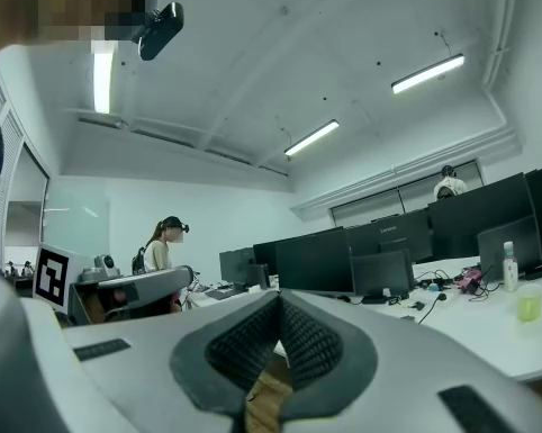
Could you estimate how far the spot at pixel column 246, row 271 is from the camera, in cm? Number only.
177.7
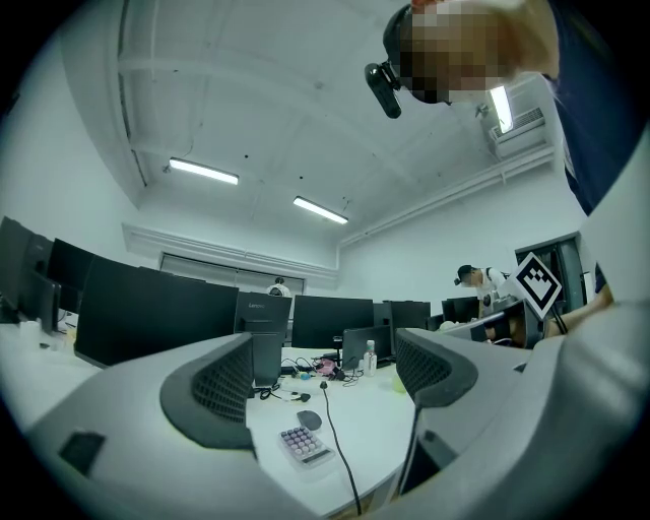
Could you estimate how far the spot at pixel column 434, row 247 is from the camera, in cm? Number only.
245.7
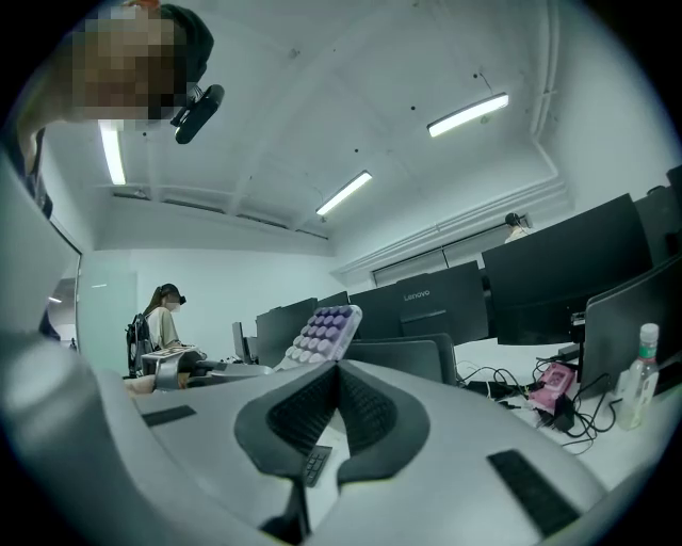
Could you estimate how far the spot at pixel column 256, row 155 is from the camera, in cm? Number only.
178.9
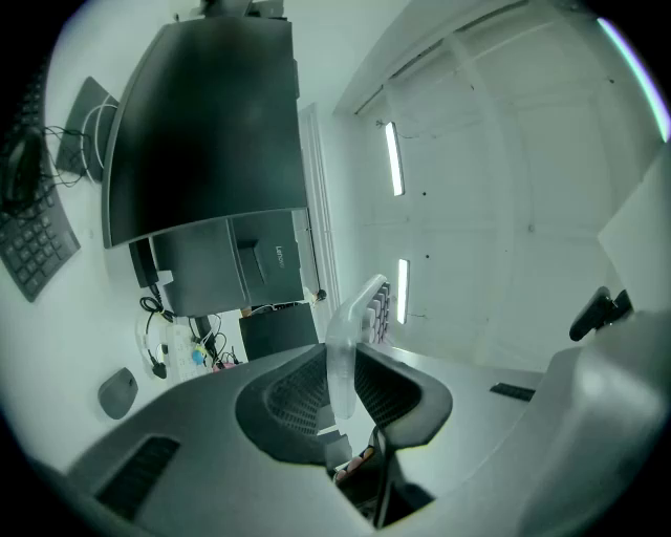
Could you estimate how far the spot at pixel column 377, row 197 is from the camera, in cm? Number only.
337.2
